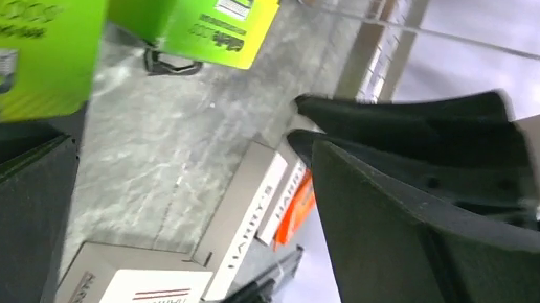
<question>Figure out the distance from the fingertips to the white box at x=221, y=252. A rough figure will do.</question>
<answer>Around 30 cm.</answer>
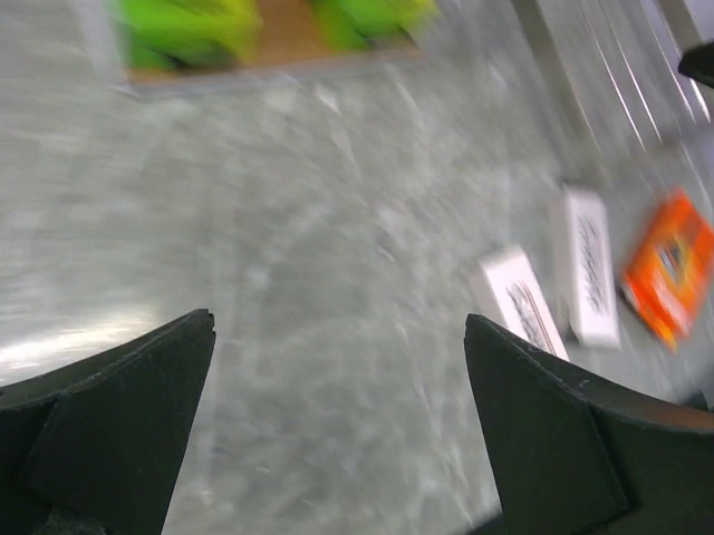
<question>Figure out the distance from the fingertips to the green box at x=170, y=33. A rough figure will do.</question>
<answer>Around 28 cm.</answer>
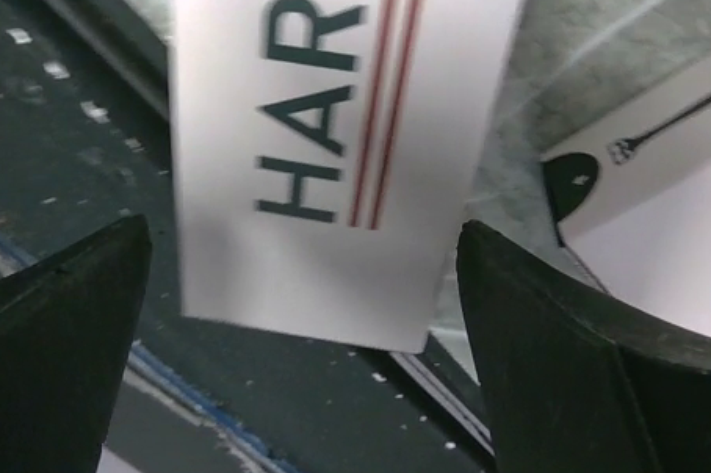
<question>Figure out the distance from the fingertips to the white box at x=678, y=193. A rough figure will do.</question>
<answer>Around 8 cm.</answer>
